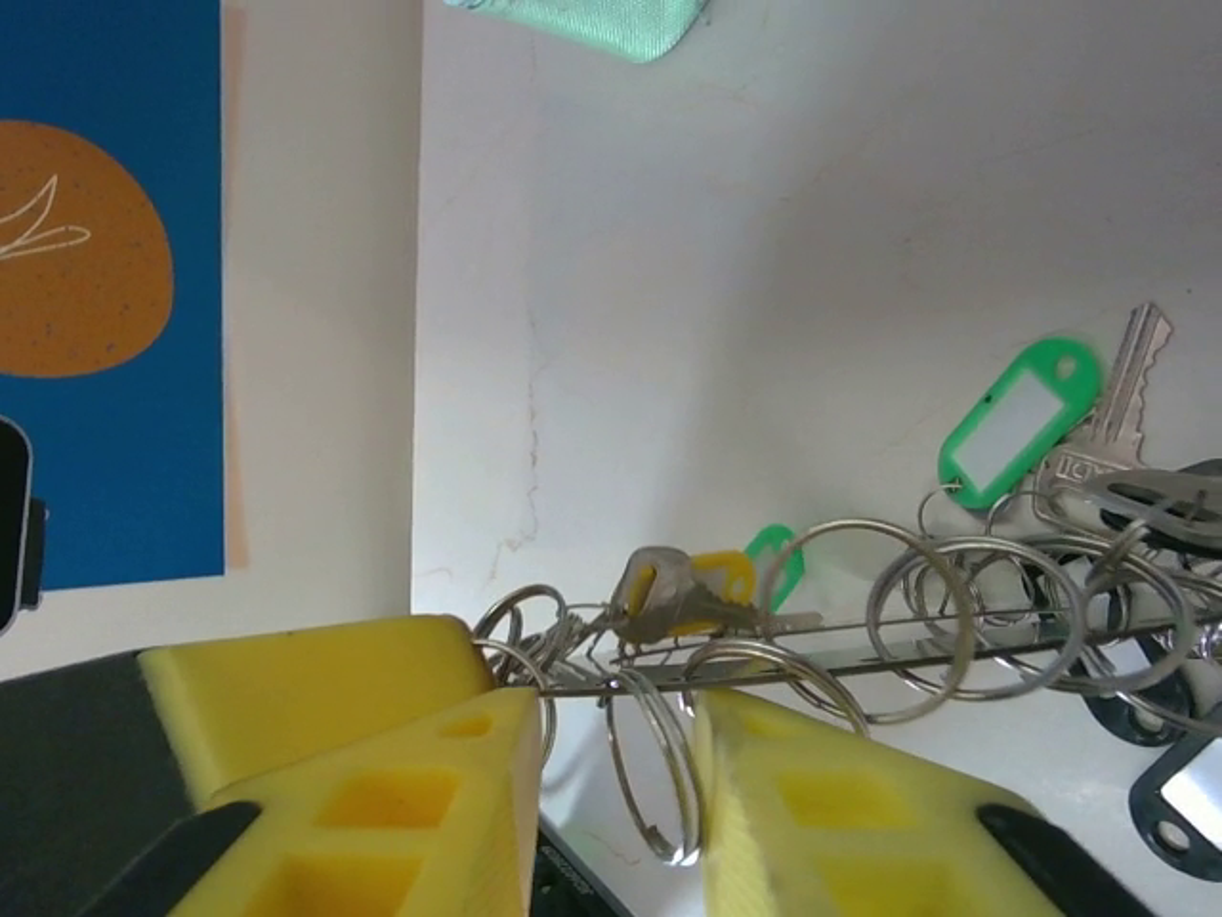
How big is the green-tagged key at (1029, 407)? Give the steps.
Real size ≈ 4.8 cm
Endpoints: (946, 491), (1089, 348)
Size in the image = √((1089 − 946)² + (491 − 348)²) = 202 px
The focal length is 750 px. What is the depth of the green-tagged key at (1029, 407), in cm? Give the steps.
Distance from the camera = focal length × real size / size in the image = 750 × 4.8 / 202 = 17.8 cm
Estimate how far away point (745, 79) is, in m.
0.264
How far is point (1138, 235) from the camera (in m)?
0.162
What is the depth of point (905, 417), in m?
0.211
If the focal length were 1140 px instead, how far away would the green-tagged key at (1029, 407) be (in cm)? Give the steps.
Distance from the camera = focal length × real size / size in the image = 1140 × 4.8 / 202 = 27.1 cm
